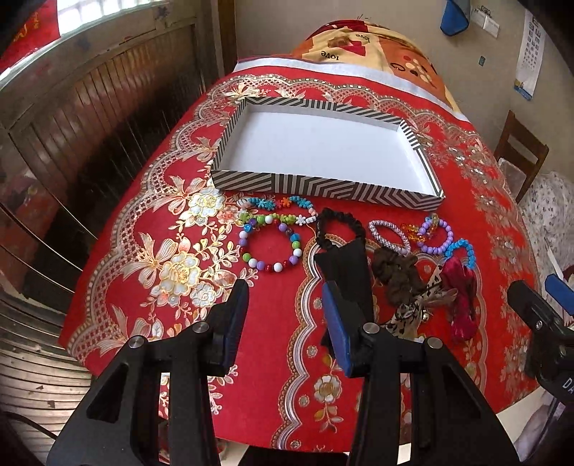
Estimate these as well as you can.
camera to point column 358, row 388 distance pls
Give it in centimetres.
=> 17.3 cm
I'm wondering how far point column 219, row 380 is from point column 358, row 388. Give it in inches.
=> 5.4 in
